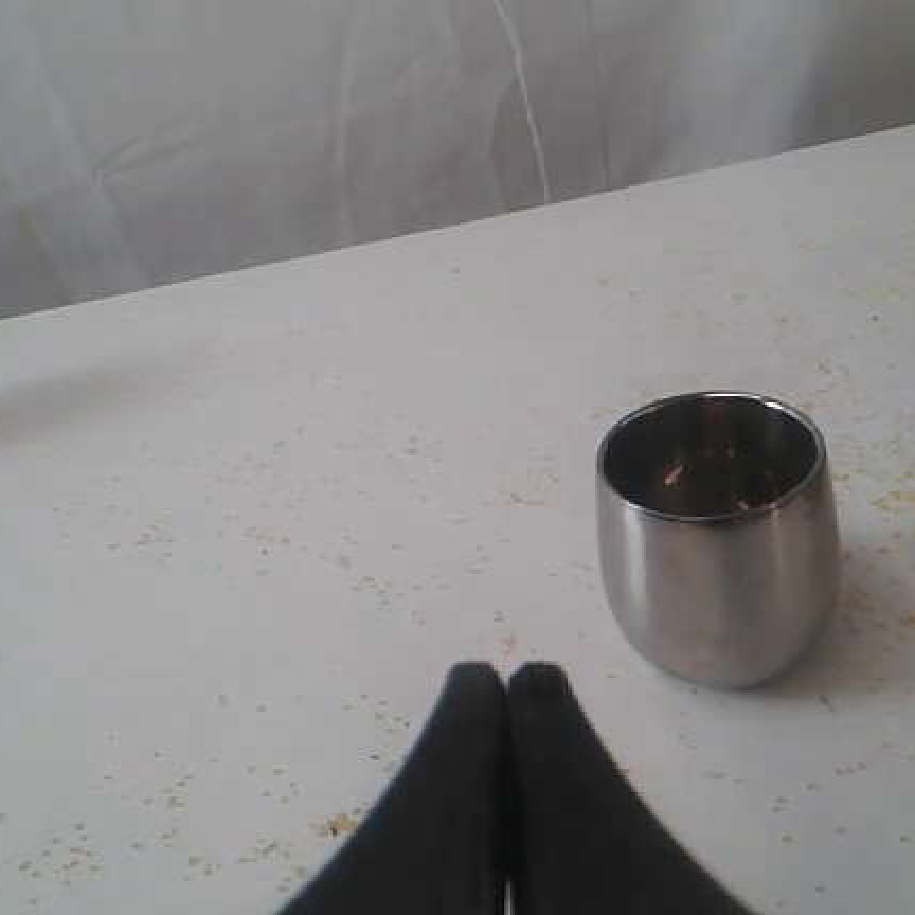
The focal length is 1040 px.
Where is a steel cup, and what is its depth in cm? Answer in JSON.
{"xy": [716, 536], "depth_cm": 28.2}
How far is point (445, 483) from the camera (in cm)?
44.5
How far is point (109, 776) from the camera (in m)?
0.339
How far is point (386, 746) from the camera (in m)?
0.327
